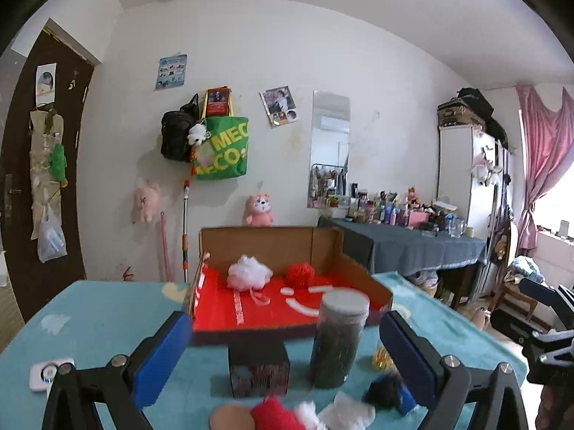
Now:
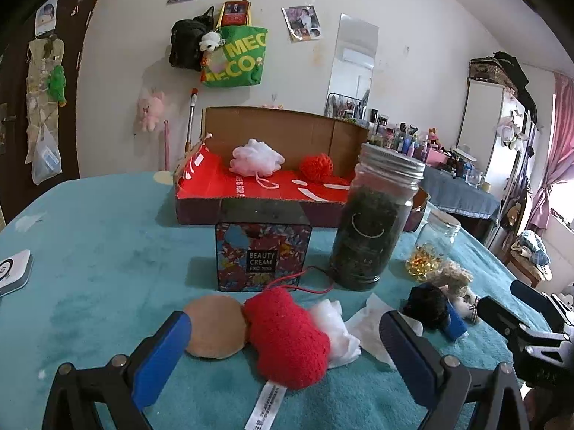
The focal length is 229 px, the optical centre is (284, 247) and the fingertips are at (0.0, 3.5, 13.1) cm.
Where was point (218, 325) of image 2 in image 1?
[237, 422]
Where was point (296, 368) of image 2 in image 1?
out of view
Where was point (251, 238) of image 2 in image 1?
[252, 372]
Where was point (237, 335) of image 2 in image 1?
[249, 427]
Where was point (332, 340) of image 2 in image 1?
[307, 428]
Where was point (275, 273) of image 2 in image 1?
[270, 387]
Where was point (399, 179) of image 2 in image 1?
[350, 319]
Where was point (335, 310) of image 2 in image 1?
[310, 408]
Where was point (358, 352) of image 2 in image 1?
out of view
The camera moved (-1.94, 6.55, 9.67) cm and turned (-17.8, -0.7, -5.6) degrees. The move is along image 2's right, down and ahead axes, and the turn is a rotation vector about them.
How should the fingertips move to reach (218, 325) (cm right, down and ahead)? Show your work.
In image 1: (237, 422)
Lens distortion: too large to triangulate
Estimated depth ≈ 14.3 cm
Right of the camera ≈ -4.4 cm
Down from the camera ≈ 5.3 cm
From the fingertips = (right, down, depth) − fingertips = (-4.4, 5.3, 14.3) − (0.0, 3.5, 13.1) = (-4.4, 1.8, 1.2) cm
Is that point where the fingertips would close? no
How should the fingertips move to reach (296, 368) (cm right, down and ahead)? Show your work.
In image 1: out of view, so can't triangulate
Estimated depth ≈ 11.2 cm
Right of the camera ≈ 0.6 cm
Down from the camera ≈ 6.6 cm
From the fingertips = (right, down, depth) − fingertips = (0.6, 6.6, 11.2) − (0.0, 3.5, 13.1) = (0.6, 3.1, -1.9) cm
Is that point where the fingertips would close? no
